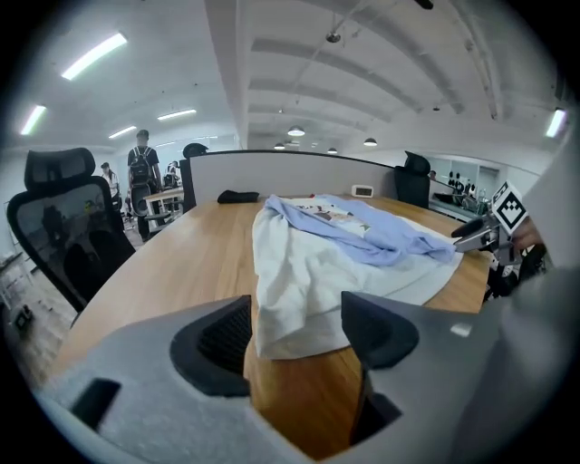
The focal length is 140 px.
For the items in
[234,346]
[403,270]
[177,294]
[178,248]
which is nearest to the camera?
[234,346]

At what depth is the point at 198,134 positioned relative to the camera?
358.9 cm

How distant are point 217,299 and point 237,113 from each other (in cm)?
339.8

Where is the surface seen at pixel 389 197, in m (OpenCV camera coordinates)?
(0.802, -0.273, 1.013)

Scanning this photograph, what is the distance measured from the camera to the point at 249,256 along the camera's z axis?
213 millimetres

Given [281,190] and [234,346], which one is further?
[281,190]

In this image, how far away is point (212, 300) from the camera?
127 mm

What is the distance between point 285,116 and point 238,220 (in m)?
6.117

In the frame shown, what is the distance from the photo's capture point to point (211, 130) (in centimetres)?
369.1

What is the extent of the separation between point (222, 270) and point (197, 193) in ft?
2.087

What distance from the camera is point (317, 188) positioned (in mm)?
799

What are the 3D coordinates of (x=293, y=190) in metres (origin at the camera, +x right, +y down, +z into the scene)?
(-0.008, -0.219, 0.759)

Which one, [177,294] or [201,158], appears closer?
[177,294]

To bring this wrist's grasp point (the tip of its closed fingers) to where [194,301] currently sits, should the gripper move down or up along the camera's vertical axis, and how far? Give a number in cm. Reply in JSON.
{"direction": "down", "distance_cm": 2.7}

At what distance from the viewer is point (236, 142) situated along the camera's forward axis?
166.09 inches

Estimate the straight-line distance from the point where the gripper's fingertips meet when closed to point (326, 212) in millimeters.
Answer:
355

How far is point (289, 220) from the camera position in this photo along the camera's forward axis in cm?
29.8

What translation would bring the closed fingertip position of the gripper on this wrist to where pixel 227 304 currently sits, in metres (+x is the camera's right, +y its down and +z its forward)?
(-0.044, -0.013, -0.046)

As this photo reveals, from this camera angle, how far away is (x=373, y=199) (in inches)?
29.82

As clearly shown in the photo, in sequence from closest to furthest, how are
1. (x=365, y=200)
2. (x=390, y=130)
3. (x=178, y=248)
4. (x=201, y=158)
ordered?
1. (x=178, y=248)
2. (x=201, y=158)
3. (x=365, y=200)
4. (x=390, y=130)

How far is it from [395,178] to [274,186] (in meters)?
0.895

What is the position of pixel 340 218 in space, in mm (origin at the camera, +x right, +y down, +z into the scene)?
(130, -30, 378)

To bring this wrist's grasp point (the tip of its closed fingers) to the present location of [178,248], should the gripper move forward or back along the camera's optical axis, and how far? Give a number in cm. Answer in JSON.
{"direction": "forward", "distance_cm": 11.0}

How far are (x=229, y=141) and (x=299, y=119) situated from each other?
9.678 ft

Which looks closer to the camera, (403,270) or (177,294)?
(177,294)

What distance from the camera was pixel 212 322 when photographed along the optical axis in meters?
0.047

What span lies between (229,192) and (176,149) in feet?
17.918
